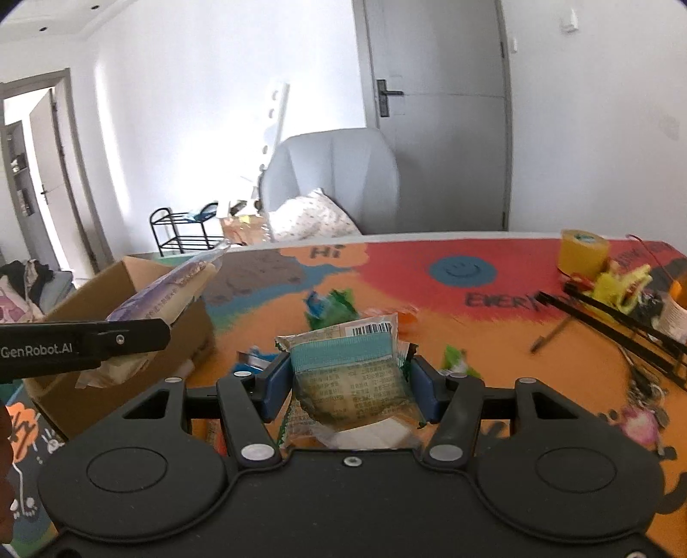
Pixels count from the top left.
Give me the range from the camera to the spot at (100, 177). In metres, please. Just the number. 2.083
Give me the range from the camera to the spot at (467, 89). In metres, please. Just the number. 1.542
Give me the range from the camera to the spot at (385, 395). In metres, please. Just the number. 0.121
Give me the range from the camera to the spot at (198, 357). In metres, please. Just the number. 0.316
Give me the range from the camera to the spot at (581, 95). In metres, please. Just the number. 0.777
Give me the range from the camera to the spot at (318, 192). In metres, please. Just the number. 1.051
